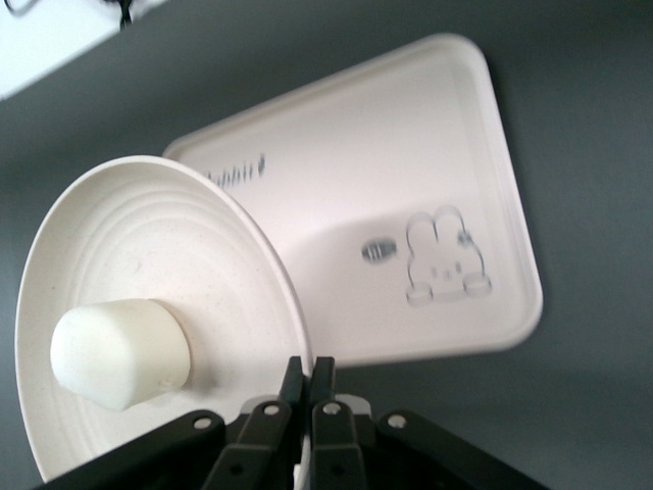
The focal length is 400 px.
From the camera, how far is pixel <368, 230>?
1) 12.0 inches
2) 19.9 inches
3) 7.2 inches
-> 1)
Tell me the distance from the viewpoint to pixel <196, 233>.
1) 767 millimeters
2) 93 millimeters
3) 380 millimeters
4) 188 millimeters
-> 4)
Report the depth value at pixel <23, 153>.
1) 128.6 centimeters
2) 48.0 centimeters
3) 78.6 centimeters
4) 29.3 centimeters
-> 2)
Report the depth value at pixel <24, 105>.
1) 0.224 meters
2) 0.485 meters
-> 2)
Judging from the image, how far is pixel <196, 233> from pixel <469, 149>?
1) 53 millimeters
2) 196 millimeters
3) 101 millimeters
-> 2)
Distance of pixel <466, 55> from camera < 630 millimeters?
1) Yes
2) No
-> 1)
